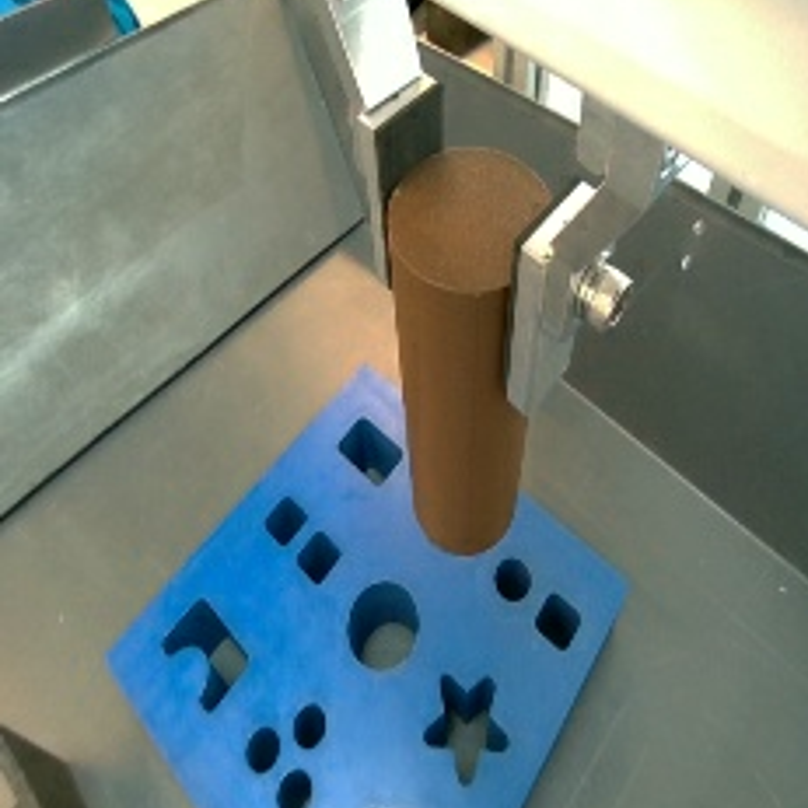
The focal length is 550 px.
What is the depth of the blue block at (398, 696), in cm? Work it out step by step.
True span: about 22.7 cm
Opposite edges: (214, 536), (520, 803)
Span in the image = sqrt((520 - 214)^2 + (803 - 536)^2) = 406 px
Distance = focal length * true span / span in the image = 550 * 22.7 / 406 = 30.8 cm
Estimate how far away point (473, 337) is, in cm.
12.8
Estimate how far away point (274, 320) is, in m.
0.53
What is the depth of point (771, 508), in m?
0.39
